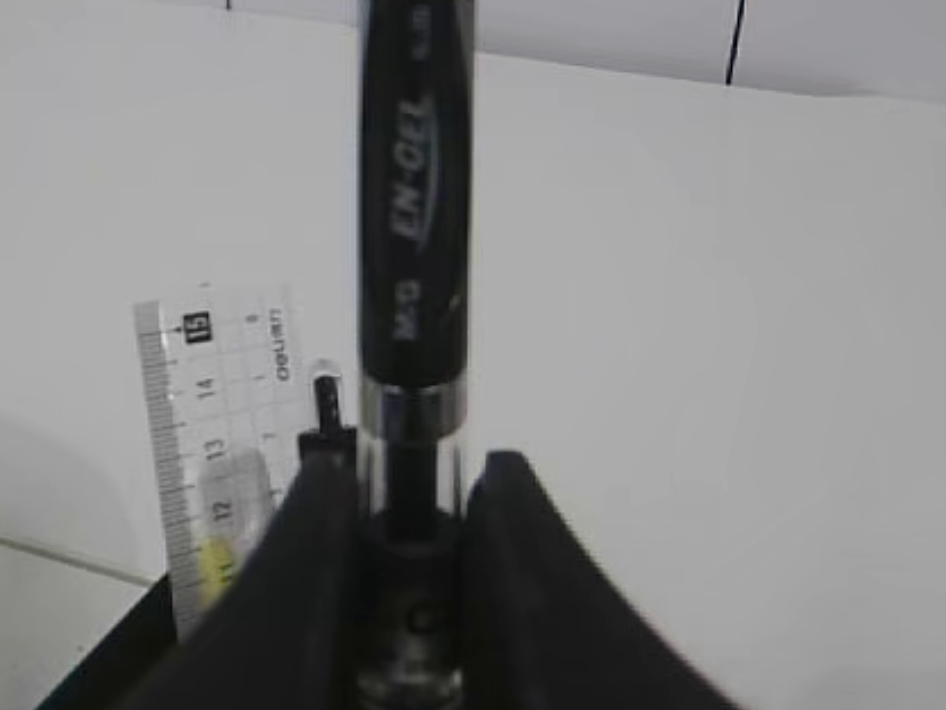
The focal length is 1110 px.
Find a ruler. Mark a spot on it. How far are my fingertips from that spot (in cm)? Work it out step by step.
Where the fingertips would meet: pixel (405, 484), depth ≈ 12.1 cm
Ruler: pixel (227, 402), depth ≈ 18.2 cm
Ahead = object depth - fingertip depth = 18.2 - 12.1 = 6.1 cm
Right of the fingertips ≈ -3.0 cm
Down from the fingertips ≈ -0.1 cm
Total distance = √(ahead² + right² + down²) = √(6.1² + (-3.0)² + (-0.1)²) = 6.8 cm
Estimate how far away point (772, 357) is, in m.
0.45
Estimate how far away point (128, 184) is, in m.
0.59
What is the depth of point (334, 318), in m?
0.47
